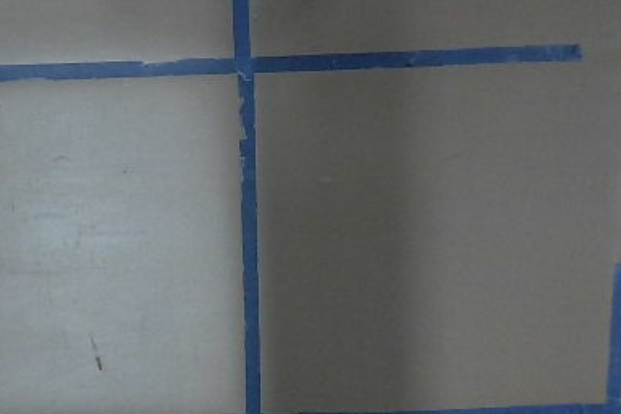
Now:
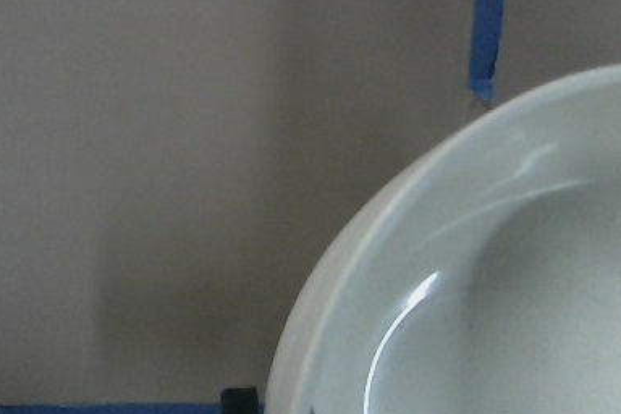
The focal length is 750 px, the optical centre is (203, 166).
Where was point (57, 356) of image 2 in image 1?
[438, 31]
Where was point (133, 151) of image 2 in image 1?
out of view
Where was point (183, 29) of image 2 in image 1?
out of view
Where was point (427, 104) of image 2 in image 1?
out of view
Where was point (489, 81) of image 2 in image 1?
out of view
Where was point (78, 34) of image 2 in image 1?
out of view
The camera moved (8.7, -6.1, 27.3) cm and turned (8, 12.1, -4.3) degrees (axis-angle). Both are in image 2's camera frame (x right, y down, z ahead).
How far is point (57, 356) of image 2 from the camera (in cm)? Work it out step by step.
In image 1: (438, 31)
Lens distortion: small
Without the rotation = (438, 31) rotated by (-8, -12.1, 4.3) degrees = (275, 152)
Disparity in x = 275 − 57 = 218 px
Pixels from centre = 275 − 203 = 72 px
Depth = (focal length × move right − pixels from centre × move ahead) / disparity = (750 × 8.7 − 72 × 27.3) / 218 = (6525 − 1965.6) / 218 = 4559.4 / 218 = 20.9 cm
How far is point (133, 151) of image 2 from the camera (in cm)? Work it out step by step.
In image 1: out of view, so can't triangulate
Estimated depth ≈ 21.0 cm
